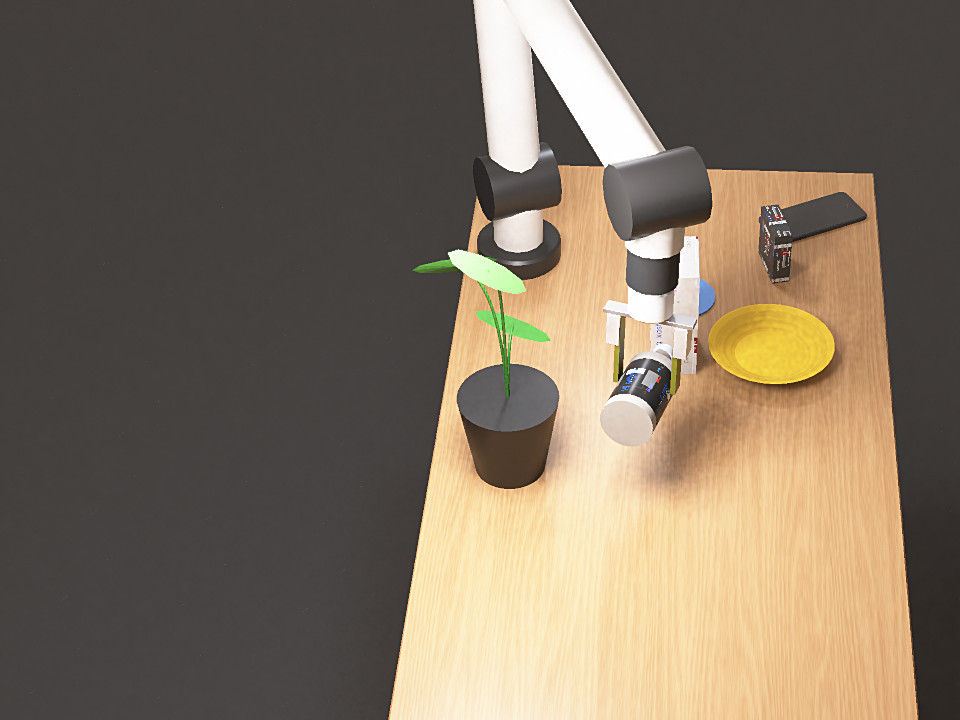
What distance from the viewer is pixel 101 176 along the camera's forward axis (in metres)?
4.457

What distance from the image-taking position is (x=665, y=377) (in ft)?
8.585

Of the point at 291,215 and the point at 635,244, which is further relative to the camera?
the point at 291,215

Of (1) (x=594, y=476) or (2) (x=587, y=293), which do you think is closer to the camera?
(1) (x=594, y=476)

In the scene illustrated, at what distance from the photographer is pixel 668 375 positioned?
2.624 metres

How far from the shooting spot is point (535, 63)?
15.565 feet

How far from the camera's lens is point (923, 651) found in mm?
3336

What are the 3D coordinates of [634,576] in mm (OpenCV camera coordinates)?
(193, 270, 2561)

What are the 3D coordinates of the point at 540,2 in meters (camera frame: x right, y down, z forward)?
(0.078, -0.462, 2.651)

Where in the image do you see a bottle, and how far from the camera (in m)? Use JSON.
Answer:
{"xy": [639, 398], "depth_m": 2.564}

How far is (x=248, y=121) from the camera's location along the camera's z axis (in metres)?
4.601

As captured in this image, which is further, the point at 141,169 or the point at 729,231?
the point at 141,169

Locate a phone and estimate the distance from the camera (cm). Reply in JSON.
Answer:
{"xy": [822, 215], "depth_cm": 311.0}

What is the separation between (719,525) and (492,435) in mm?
313

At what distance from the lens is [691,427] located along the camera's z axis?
9.082ft

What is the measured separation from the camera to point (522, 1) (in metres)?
2.669

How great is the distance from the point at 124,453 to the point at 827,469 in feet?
5.068

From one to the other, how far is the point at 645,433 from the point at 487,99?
1.958 ft

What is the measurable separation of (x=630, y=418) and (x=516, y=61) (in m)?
0.583
